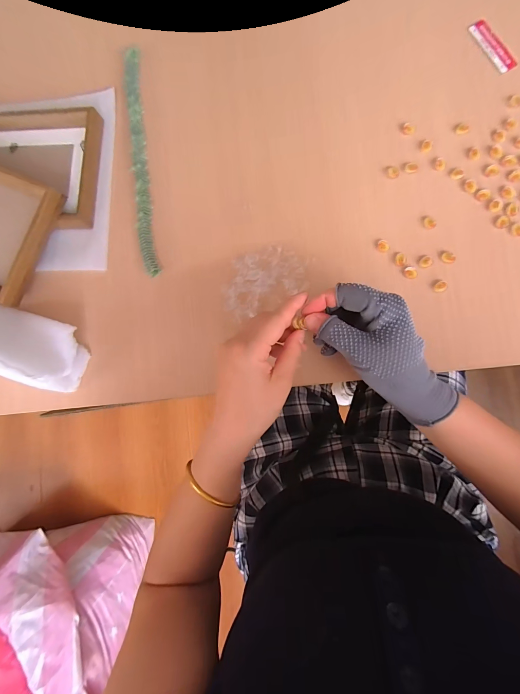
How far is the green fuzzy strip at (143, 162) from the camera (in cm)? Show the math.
Opposite edges: (128, 48), (150, 276)
Real size ≈ 29.0 cm
Size in pixels = √((150 − 128)² + (276 − 48)²) = 229 px
Focal length ≈ 300 px
Distance from the camera = focal length × real size ÷ size in pixels = 300 × 29.0 ÷ 229 = 38.0 cm
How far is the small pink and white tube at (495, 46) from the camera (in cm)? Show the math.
Opposite edges: (473, 23), (511, 70)
Real size ≈ 6.9 cm
Size in pixels = √((511 − 473)² + (70 − 23)²) = 60 px
Distance from the camera = focal length × real size ÷ size in pixels = 300 × 6.9 ÷ 60 = 34.5 cm
